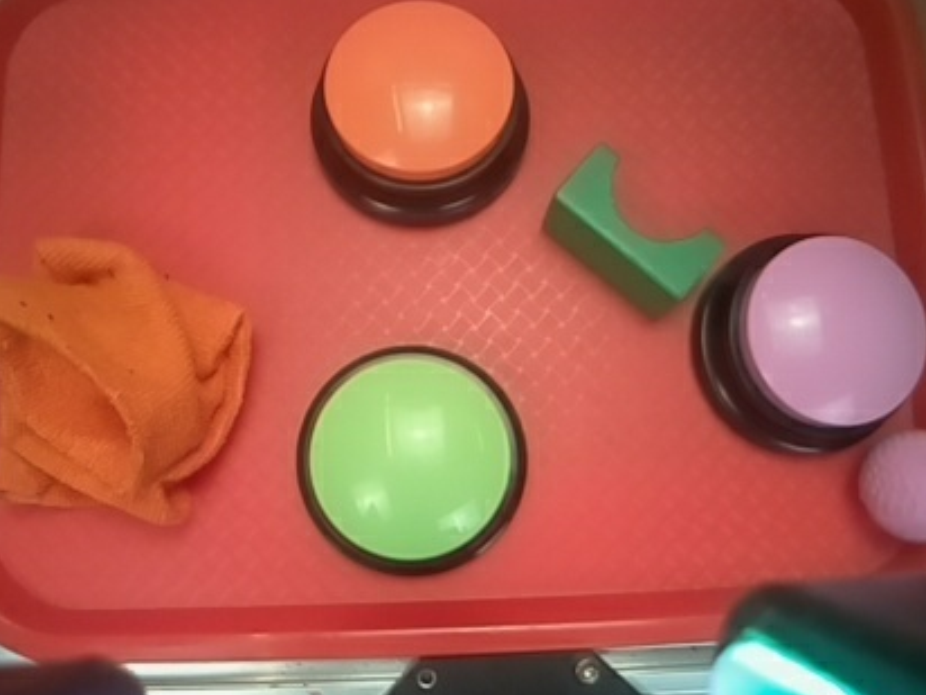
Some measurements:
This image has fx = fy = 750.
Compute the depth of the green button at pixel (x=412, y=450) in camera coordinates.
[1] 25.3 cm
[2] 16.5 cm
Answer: 1
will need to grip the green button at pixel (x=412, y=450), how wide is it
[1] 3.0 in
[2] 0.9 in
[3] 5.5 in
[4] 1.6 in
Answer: 1
